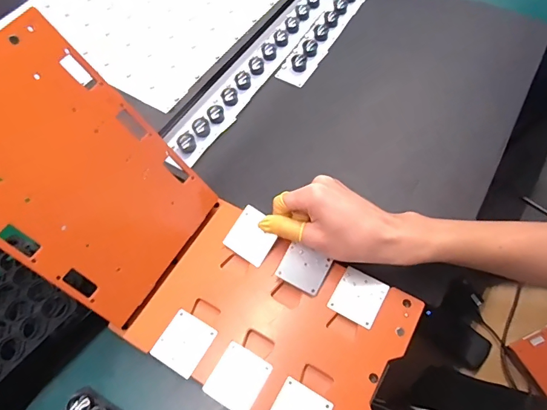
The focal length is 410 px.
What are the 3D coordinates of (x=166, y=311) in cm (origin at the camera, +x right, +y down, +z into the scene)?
(-10.3, 10.2, 39.9)

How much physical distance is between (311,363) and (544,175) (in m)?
1.260

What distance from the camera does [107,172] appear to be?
0.370m

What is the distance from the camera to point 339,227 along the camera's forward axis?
1.245 ft

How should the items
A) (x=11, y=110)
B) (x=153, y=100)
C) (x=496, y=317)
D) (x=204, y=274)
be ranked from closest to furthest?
(x=11, y=110), (x=204, y=274), (x=153, y=100), (x=496, y=317)

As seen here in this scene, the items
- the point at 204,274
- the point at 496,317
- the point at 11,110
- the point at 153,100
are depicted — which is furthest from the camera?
the point at 496,317

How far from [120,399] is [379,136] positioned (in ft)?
1.413

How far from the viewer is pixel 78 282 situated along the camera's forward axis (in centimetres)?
35.7

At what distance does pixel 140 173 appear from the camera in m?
0.389

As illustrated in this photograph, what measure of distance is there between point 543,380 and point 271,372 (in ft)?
2.457

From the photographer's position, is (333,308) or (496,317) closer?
(333,308)

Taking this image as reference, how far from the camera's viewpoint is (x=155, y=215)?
0.401 meters

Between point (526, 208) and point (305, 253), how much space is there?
0.975m

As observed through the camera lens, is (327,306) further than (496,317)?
No

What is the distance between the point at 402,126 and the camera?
548mm

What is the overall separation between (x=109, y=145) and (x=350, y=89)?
0.337 m

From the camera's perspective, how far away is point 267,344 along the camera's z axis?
380mm

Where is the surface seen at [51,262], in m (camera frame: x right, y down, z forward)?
(-0.184, 0.048, 0.342)

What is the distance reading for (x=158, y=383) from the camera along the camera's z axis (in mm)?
403

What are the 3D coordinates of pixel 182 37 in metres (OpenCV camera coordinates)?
(-0.138, -0.254, 0.628)

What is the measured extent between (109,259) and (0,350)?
0.118m

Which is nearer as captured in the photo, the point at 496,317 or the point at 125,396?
the point at 125,396

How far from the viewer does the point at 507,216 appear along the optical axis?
3.767 ft
